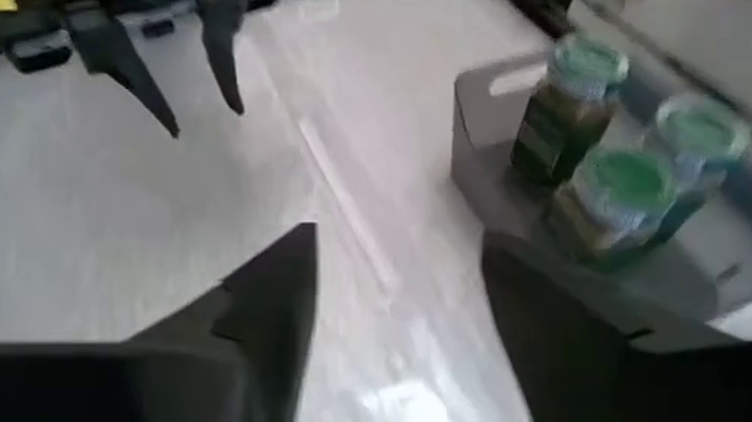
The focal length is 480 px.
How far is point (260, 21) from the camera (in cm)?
51.0
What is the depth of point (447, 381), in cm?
27.9
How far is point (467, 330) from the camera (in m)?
0.30
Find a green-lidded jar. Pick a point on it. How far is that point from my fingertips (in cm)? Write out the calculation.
Where the fingertips would meet: pixel (401, 244), depth ≈ 10.9 cm
Green-lidded jar: pixel (573, 107), depth ≈ 29.0 cm
Forward = object depth - fingertip depth = 29.0 - 10.9 = 18.1 cm
Right of the fingertips ≈ 12.3 cm
Down from the fingertips ≈ -5.3 cm
Total distance = sqrt(forward^2 + right^2 + down^2) = sqrt(18.1^2 + 12.3^2 + (-5.3)^2) = 22.5 cm
